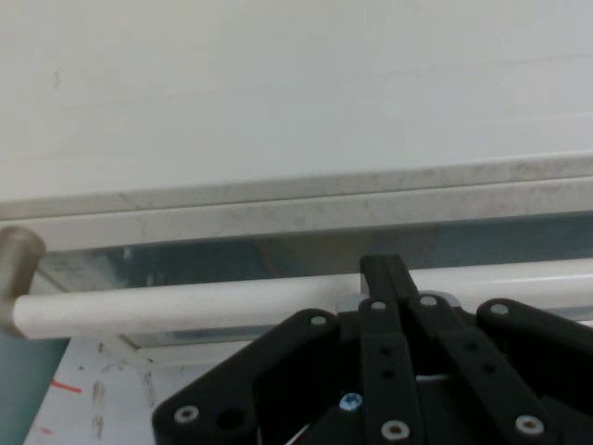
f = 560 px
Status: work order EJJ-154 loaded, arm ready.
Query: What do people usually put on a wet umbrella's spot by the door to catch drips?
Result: A tray or an umbrella stand.
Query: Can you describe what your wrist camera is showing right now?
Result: My black gripper is at a long white bar with a greyish-beige mount at its left end. Behind the bar is a shiny grey strip, with a large pale panel above it. At the lower left there is a white surface with red marks and smudges, beside a blue-green area.
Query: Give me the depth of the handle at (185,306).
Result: 9.5 inches
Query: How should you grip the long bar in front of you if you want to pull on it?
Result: Close your fingers firmly around it, then pull steadily.
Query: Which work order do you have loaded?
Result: EJJ-154
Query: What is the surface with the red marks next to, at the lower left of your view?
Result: A blue-green area.
